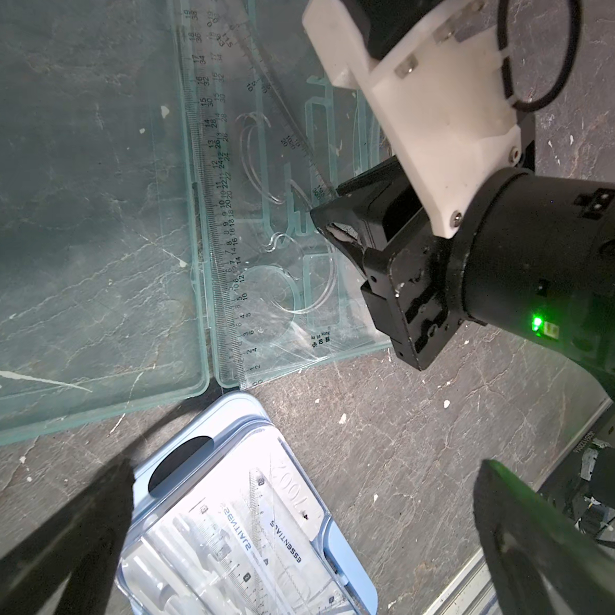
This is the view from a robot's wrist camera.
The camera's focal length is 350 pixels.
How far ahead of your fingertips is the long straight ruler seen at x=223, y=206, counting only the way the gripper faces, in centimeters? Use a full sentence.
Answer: The axial distance from the jaws to the long straight ruler seen at x=223, y=206 is 14.2 centimeters.
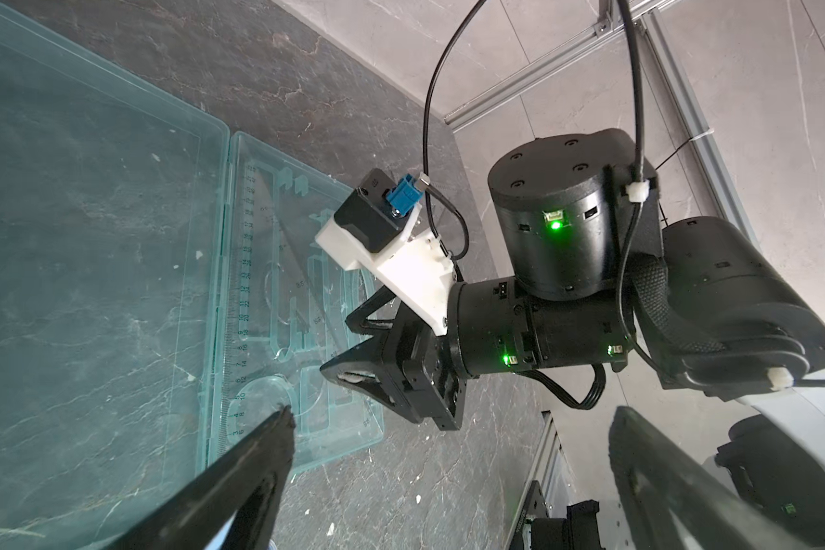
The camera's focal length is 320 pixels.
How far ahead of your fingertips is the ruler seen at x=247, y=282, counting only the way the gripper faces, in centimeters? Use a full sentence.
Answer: The axial distance from the jaws to the ruler seen at x=247, y=282 is 15.1 centimeters.
